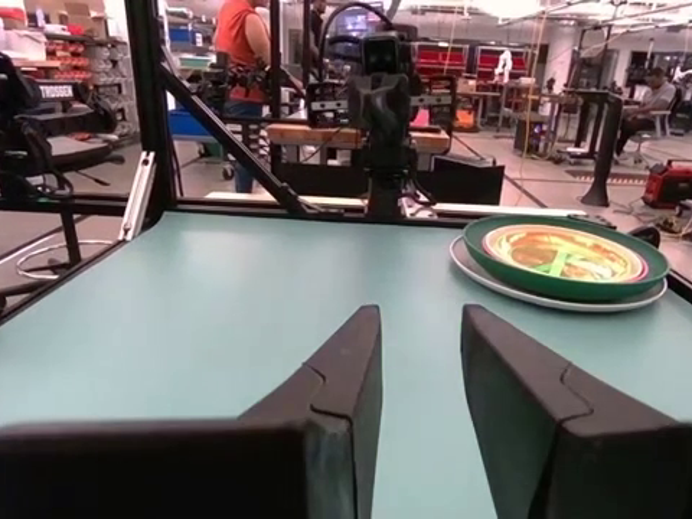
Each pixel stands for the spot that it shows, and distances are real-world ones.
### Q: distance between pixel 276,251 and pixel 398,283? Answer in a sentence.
The actual distance between pixel 276,251 and pixel 398,283 is close to 18.4 centimeters.

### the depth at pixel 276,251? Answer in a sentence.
The distance from the camera to pixel 276,251 is 64.5 centimeters.

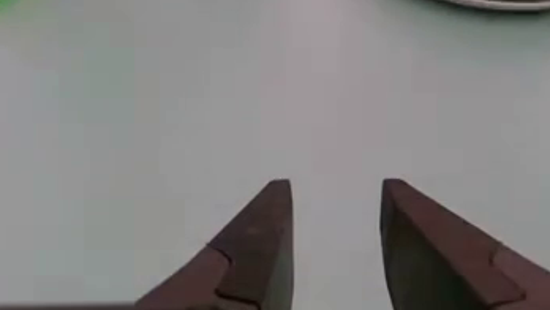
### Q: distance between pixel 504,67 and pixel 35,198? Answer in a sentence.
The actual distance between pixel 504,67 and pixel 35,198 is close to 34.0 centimeters.

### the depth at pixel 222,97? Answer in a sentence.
The distance from the camera to pixel 222,97 is 35.4 centimeters.

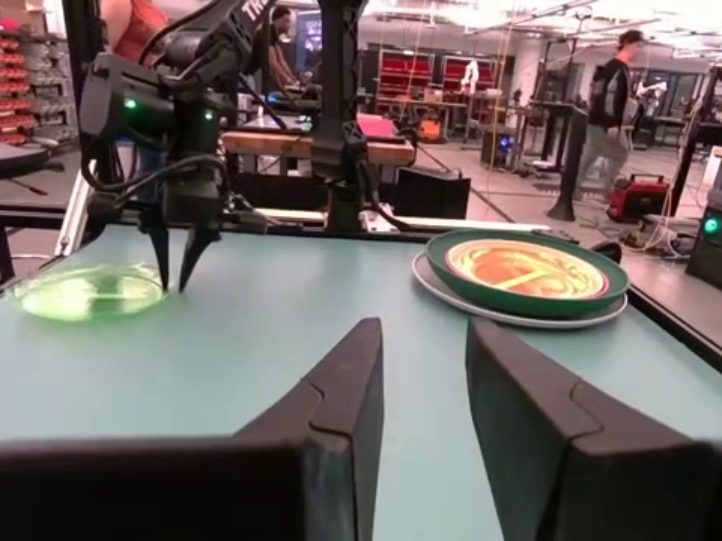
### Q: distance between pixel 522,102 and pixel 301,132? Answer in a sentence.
The actual distance between pixel 522,102 and pixel 301,132 is close to 304.7 centimeters.

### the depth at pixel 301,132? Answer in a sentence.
The distance from the camera to pixel 301,132 is 191.8 centimeters.

